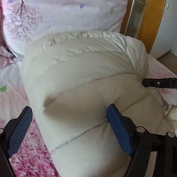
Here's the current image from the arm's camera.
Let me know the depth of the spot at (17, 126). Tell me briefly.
7.1 cm, roughly.
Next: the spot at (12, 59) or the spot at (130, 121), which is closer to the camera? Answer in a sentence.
The spot at (130, 121) is closer to the camera.
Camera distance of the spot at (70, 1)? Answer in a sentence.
I'd say 27.3 cm.
